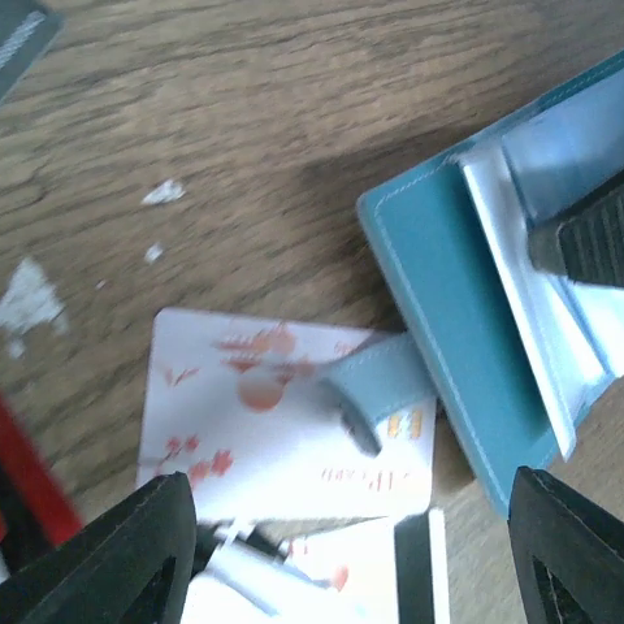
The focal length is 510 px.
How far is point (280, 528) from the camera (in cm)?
14.0
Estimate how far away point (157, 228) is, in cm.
13.3
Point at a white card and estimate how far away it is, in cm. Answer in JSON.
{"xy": [242, 419], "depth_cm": 13.8}
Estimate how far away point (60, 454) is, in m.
0.121
